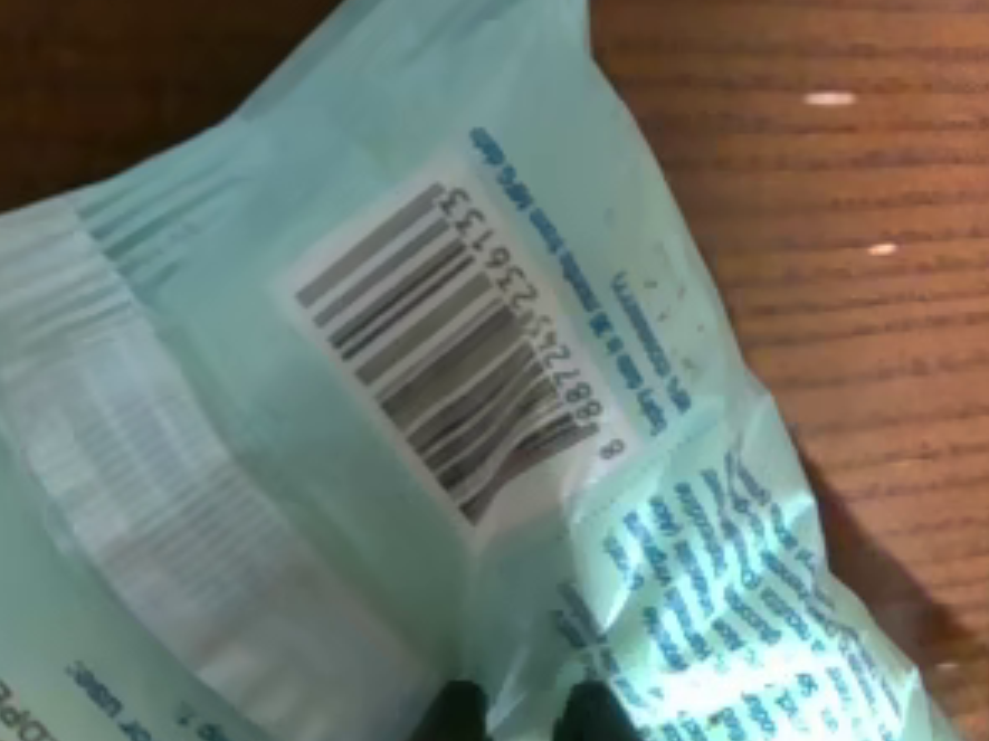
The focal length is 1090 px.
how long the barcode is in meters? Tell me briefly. Roughly 0.027 metres at its longest.
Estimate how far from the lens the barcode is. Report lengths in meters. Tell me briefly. Depth: 0.095 metres.
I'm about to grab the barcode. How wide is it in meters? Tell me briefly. It measures about 0.018 metres.
